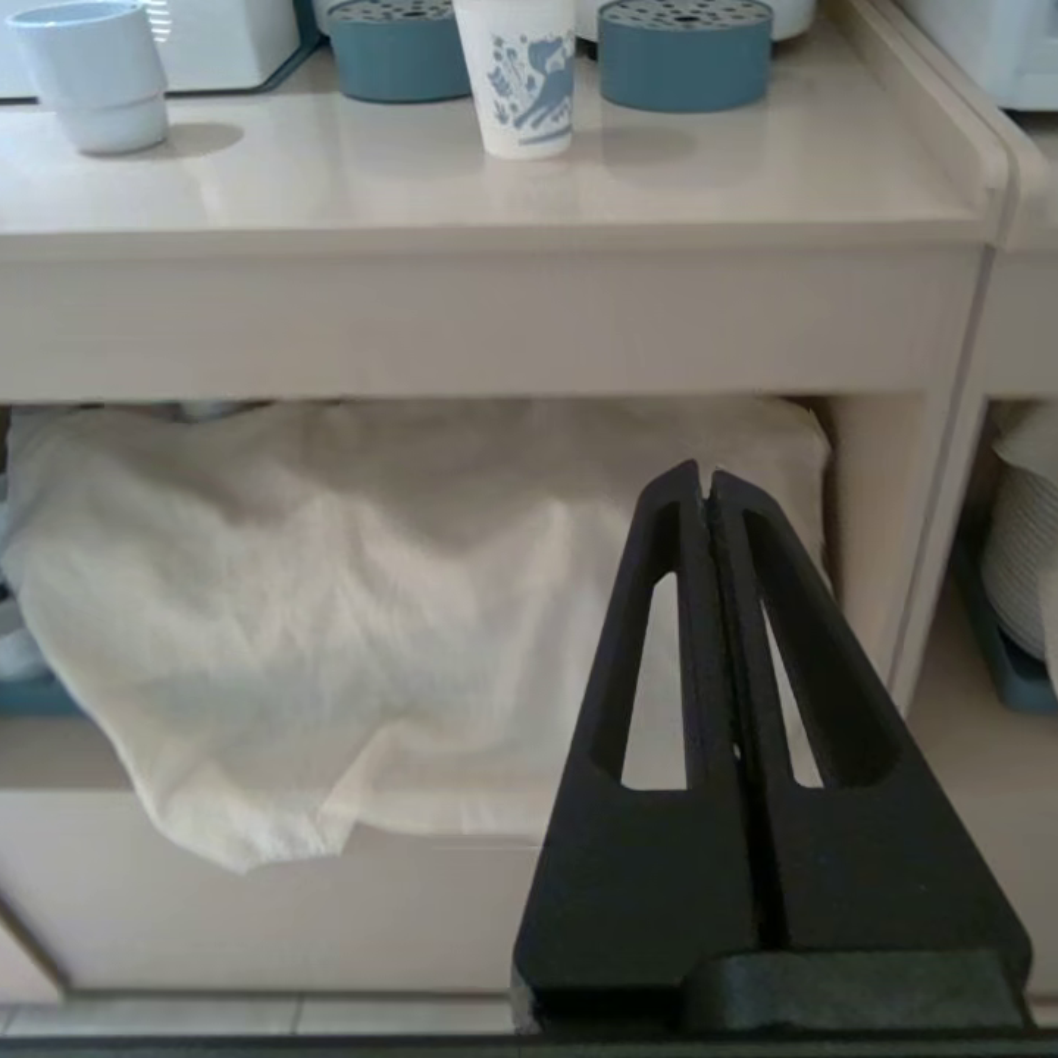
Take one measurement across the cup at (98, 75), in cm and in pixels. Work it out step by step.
Physical size ≈ 7.2 cm
Opposite edges: (38, 92), (159, 58)
Size in the image = √((159 − 38)² + (92 − 58)²) = 126 px
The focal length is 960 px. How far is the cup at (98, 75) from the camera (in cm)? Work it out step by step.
Depth = focal length × physical size / size in the image = 960 × 7.2 / 126 = 54.9 cm
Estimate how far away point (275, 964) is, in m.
1.00
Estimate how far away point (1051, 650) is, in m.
0.79
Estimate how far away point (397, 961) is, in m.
0.99
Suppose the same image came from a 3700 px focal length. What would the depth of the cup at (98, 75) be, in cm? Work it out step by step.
Depth = focal length × physical size / size in the image = 3700 × 7.2 / 126 = 211.4 cm
